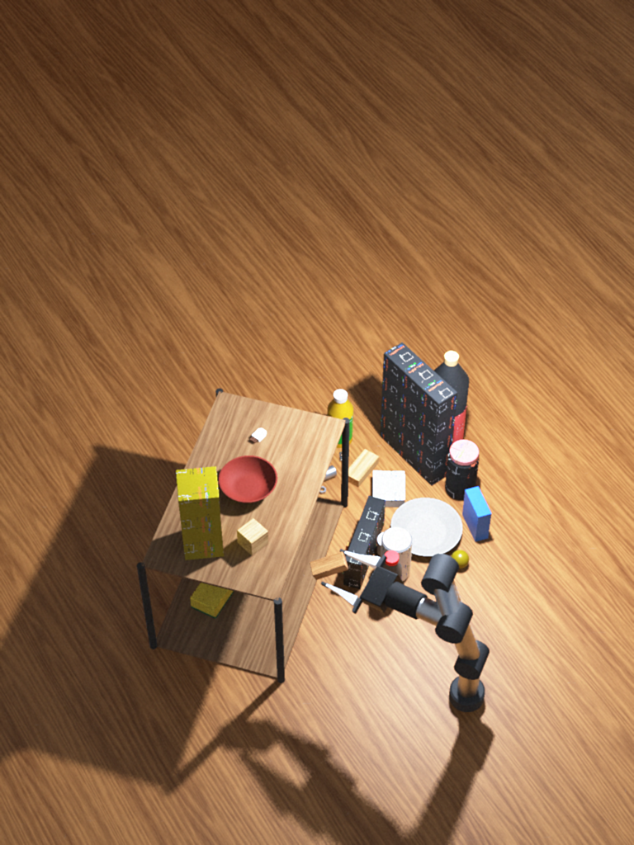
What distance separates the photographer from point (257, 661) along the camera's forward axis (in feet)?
10.663

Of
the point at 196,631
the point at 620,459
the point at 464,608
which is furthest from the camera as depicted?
the point at 620,459

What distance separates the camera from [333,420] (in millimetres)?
3281

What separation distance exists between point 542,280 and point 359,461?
76.5cm

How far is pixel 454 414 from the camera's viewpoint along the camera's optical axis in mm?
3395

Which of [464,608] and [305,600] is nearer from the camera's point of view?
[464,608]

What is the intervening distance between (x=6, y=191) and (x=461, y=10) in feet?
4.893

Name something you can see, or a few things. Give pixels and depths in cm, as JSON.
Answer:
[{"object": "bowl", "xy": [248, 479], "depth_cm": 317.8}]

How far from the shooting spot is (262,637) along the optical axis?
3287 millimetres

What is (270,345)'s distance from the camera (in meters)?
3.820

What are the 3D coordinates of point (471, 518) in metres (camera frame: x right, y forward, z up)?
(0.339, 3.426, -0.211)

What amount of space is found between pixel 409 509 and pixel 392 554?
0.257m

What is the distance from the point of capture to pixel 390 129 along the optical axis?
4.328 metres

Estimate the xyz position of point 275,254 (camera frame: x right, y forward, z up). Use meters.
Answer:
(-0.107, 4.019, 0.432)

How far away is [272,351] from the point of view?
3.806m

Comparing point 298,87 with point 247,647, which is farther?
point 298,87

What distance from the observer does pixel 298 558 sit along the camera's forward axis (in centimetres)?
341.4

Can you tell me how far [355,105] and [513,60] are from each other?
19.68 inches
